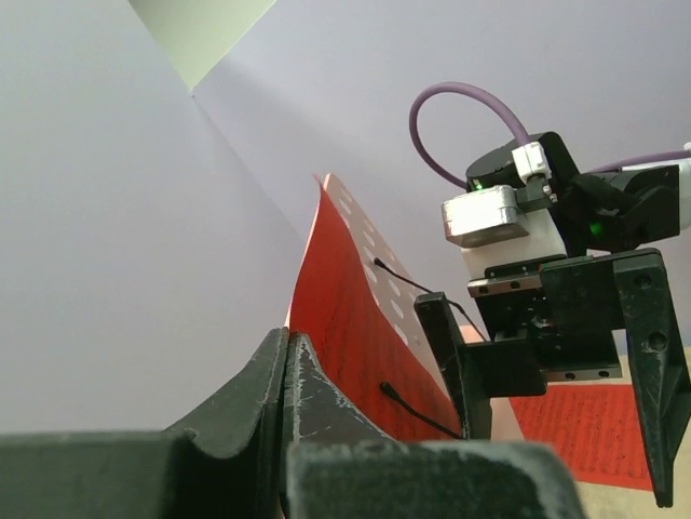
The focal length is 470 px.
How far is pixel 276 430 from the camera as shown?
0.08m

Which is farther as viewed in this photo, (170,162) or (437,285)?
(437,285)

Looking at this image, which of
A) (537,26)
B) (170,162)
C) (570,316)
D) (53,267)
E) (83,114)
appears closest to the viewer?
(570,316)

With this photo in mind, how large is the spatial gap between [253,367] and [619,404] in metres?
0.96

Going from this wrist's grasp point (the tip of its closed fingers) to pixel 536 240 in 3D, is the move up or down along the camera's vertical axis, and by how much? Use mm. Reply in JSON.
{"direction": "up", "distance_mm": 37}

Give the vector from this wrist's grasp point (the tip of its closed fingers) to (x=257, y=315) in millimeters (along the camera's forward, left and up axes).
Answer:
(816, 168, -91)

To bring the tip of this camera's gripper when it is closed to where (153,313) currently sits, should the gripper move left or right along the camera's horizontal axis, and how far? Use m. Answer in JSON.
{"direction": "left", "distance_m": 0.311}

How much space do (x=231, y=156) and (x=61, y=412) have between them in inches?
24.98

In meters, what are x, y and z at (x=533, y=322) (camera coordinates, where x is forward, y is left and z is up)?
(0.318, -0.126, -0.042)

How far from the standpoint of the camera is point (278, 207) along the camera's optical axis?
43.78 inches

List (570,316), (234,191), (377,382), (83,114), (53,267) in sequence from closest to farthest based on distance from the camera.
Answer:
(377,382), (570,316), (53,267), (83,114), (234,191)

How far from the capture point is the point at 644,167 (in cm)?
38.4

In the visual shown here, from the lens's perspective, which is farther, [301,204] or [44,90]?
[301,204]

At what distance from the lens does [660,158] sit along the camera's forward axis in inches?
16.25

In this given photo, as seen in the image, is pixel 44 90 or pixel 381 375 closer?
pixel 381 375

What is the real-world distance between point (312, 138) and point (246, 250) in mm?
273

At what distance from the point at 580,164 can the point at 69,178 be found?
2.796 feet

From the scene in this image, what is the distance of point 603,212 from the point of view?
36.4cm

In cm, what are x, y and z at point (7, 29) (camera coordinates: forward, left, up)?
(71.0, 54.7, 37.1)

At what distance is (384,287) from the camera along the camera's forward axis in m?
0.44

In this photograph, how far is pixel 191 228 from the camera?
0.89 metres

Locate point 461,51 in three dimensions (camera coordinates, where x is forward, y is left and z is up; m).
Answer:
(0.773, -0.189, 0.340)

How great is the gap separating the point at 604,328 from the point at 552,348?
41 mm

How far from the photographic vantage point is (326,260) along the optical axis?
236mm

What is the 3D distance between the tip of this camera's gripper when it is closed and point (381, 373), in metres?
0.11

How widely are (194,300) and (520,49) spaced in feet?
2.28

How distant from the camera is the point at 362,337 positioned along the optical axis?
0.783 feet
